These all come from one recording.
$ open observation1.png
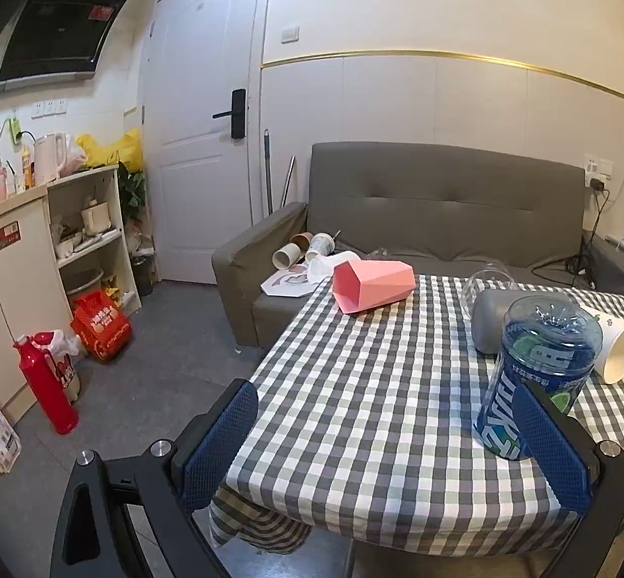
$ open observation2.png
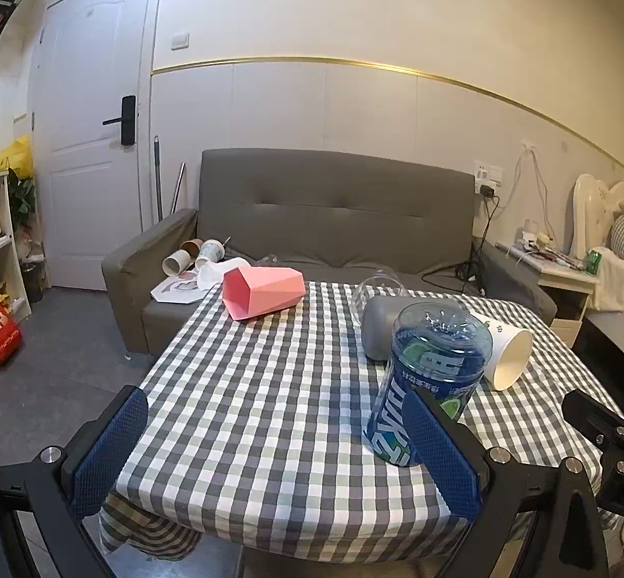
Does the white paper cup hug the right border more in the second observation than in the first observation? no
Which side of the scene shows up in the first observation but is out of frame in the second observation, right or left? left
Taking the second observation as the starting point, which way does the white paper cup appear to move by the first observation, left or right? right
